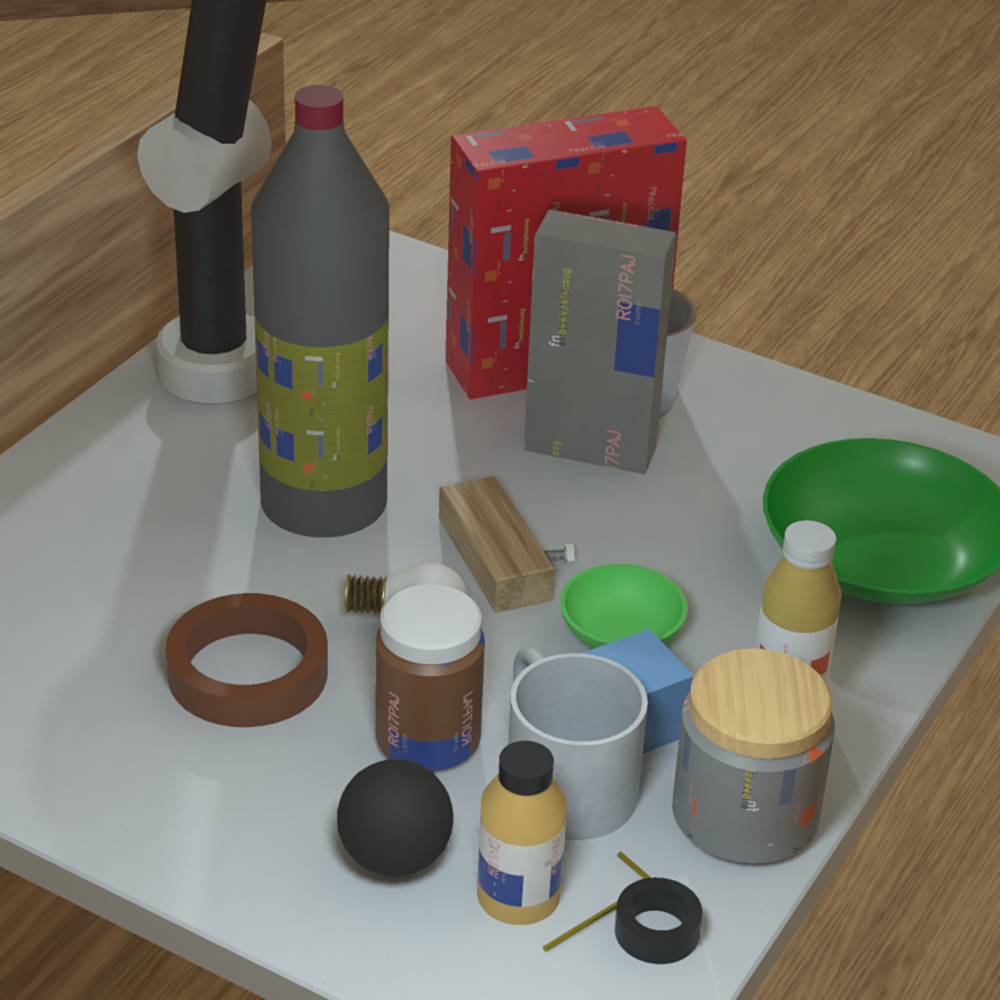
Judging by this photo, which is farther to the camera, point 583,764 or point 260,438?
point 260,438

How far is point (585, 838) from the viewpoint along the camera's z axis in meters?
1.373

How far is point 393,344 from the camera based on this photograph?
1.786 m

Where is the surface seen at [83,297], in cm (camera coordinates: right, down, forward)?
(-31.4, -15.3, 176.6)

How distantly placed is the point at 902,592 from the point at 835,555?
9.3 cm

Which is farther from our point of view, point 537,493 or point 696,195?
point 696,195

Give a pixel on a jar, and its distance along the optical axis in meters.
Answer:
(753, 756), 1.309 meters

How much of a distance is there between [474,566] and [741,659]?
259mm

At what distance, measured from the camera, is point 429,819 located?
4.294 feet

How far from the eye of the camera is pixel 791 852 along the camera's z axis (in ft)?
4.457

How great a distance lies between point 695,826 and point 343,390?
376 mm

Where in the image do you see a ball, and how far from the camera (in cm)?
(395, 818), 130.2 cm

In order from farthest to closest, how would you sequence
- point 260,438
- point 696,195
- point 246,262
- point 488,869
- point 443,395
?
point 696,195 > point 246,262 > point 443,395 > point 260,438 > point 488,869

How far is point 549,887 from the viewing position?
1308 mm

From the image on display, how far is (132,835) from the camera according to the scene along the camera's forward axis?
1.363 meters

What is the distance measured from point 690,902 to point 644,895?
27 millimetres

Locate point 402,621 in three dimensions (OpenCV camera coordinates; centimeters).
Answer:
(-5.7, 7.1, 136.8)

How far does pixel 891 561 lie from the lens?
1588 mm

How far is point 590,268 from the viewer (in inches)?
62.03
